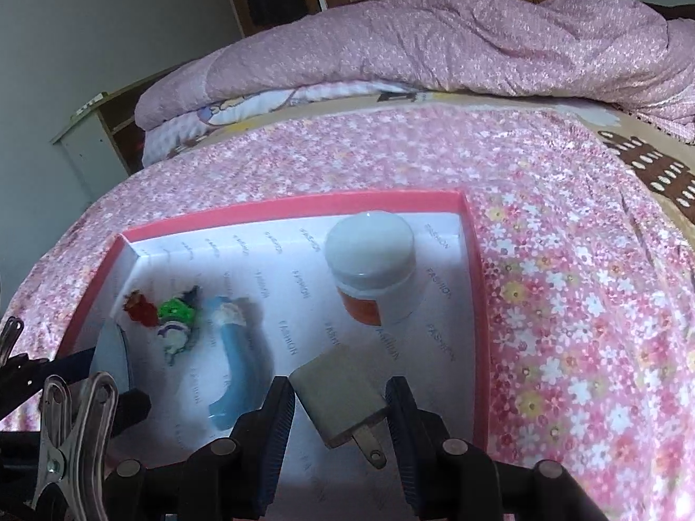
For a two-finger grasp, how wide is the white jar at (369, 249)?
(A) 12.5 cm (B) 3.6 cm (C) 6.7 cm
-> (B)
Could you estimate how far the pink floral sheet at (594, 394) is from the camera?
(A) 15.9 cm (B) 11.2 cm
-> (B)
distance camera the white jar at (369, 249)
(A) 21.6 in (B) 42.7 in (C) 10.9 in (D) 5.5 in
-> (D)
